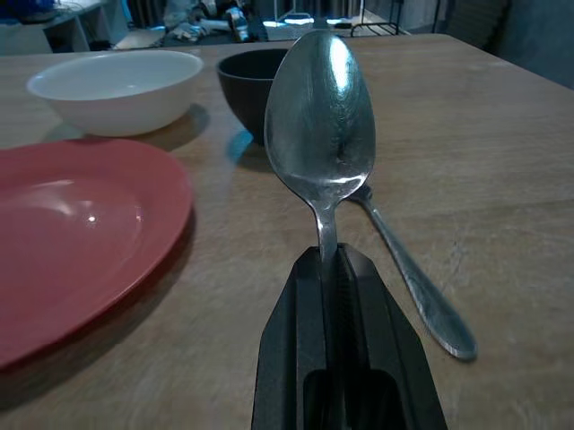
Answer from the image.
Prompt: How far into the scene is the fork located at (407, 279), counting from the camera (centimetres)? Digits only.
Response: 19.4

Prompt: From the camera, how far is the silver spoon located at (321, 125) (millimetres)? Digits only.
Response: 131

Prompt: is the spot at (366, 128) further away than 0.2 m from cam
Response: no

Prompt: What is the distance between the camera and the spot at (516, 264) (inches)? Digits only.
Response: 7.9

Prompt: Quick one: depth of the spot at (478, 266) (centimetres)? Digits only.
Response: 19.9

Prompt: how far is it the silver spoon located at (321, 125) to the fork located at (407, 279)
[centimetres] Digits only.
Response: 10.5

